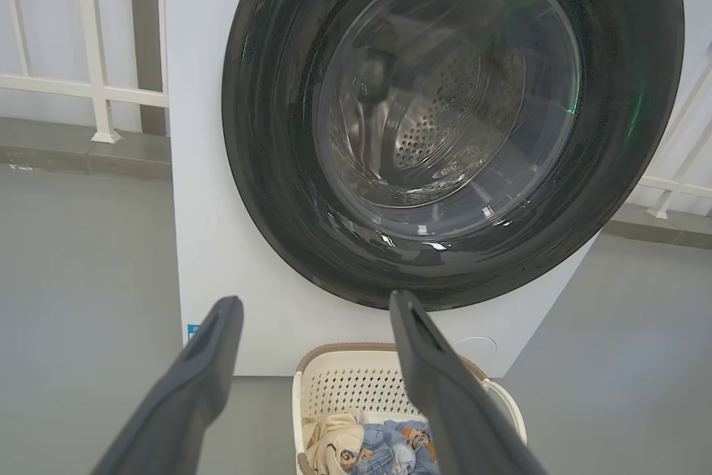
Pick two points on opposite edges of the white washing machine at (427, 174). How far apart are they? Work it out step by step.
Actual span ≈ 52.3 cm
Opposite edges: (173, 174), (640, 174)
Apparent span = 640 - 173 = 467 px
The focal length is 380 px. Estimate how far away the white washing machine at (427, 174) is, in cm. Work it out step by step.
Depth = focal length * actual span / apparent span = 380 * 52.3 / 467 = 42.6 cm
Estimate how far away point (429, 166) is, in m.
0.486
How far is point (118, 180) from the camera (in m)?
1.142
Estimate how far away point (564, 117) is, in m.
0.426
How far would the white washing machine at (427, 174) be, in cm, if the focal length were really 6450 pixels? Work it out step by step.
Depth = focal length * actual span / apparent span = 6450 * 52.3 / 467 = 722.3 cm
